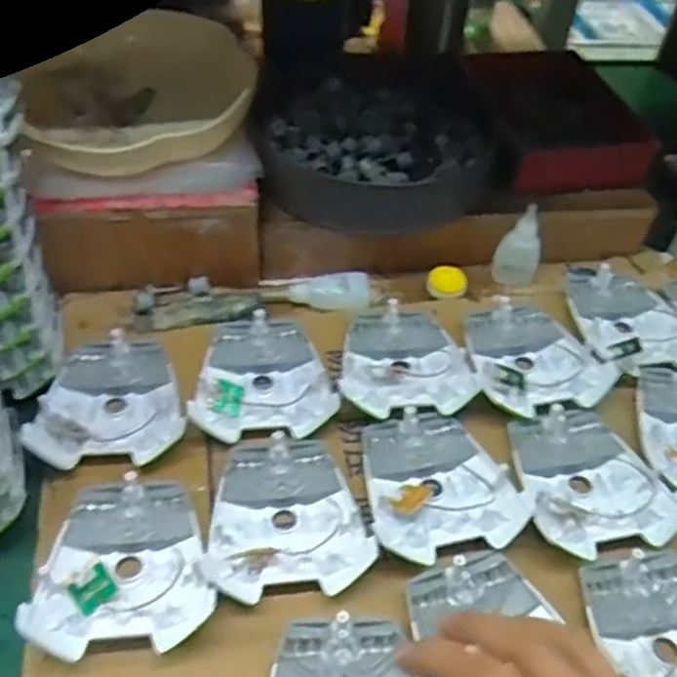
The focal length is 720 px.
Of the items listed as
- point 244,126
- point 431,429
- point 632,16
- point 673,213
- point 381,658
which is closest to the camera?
point 381,658

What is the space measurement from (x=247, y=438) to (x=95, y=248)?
0.20m

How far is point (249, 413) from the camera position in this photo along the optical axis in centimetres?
51.1

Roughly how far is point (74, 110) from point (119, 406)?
0.25 m

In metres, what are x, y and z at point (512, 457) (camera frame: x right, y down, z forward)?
(0.120, 0.082, 0.500)

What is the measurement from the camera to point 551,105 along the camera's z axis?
2.274 ft

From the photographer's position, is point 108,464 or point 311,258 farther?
point 311,258

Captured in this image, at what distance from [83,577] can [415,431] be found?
0.756 feet

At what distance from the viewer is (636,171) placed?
0.63 meters

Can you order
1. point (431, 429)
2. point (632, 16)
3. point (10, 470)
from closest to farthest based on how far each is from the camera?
point (10, 470), point (431, 429), point (632, 16)

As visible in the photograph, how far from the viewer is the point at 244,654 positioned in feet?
1.34

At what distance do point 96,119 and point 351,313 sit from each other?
0.842 ft

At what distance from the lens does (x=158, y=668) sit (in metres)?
0.40

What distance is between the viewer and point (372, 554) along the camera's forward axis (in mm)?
435

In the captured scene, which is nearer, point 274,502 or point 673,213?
point 274,502

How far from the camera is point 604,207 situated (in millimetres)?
634

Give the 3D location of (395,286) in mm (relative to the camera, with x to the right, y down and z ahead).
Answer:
(49, -45, 626)

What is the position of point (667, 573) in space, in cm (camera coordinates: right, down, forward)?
(20.5, 14.6, 45.1)

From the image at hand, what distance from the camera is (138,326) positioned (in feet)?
1.89

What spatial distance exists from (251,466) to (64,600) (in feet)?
0.45

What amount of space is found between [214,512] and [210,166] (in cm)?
26.7

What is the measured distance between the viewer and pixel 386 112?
0.66m

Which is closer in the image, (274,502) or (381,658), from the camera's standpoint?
(381,658)
